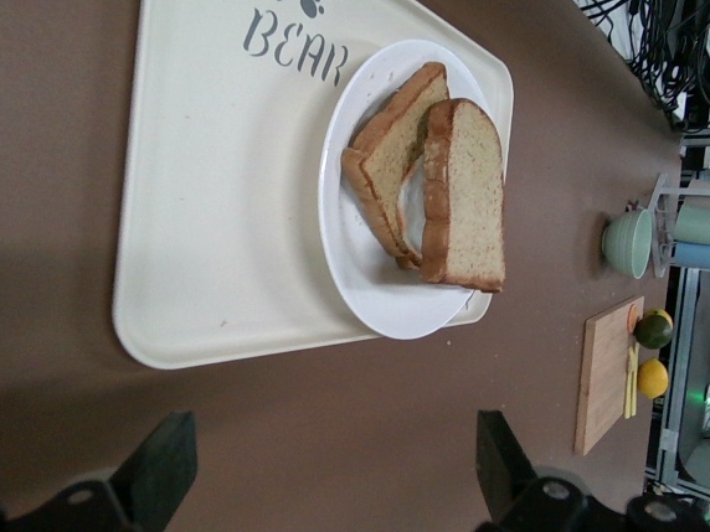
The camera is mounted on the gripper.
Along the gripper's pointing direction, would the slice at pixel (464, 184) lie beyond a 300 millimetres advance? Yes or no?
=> no
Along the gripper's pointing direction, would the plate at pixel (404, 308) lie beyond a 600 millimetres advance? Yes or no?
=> no
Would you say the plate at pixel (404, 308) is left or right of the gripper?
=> right
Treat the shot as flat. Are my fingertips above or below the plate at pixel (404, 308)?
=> below
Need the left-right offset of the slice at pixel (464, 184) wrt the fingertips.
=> 7.9 centimetres to the right
